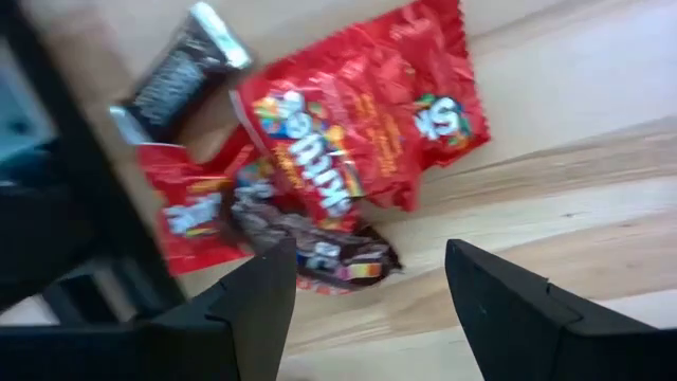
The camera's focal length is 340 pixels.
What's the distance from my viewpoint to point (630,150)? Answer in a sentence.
I'd estimate 148 mm.
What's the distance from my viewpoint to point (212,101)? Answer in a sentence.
I'd estimate 163 mm.
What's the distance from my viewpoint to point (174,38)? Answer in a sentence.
I'd estimate 154 mm.
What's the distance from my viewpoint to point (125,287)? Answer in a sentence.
I'd estimate 185 mm.
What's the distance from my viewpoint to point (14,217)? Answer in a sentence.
I'd estimate 133 mm.
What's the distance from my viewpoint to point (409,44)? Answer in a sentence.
I'd estimate 138 mm.
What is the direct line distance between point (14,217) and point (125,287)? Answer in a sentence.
I get 67 mm.
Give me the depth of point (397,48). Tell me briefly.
Depth: 137 mm.
